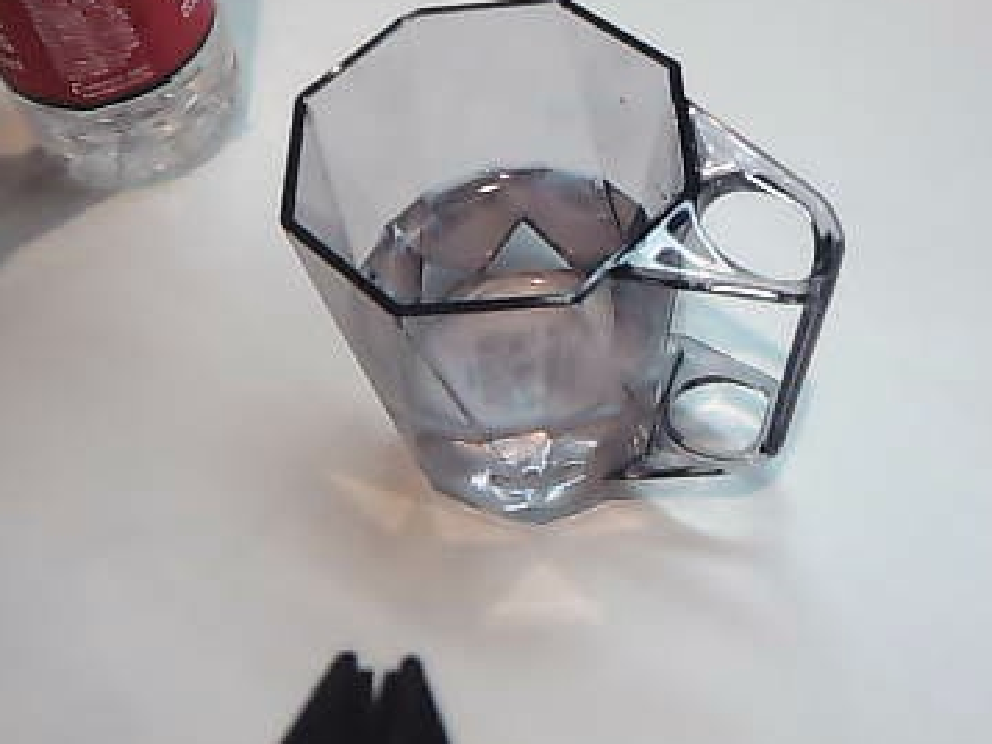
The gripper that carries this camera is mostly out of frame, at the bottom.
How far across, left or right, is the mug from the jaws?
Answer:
Right 0.5 centimetres.
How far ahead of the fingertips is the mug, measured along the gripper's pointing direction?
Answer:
19.3 centimetres.
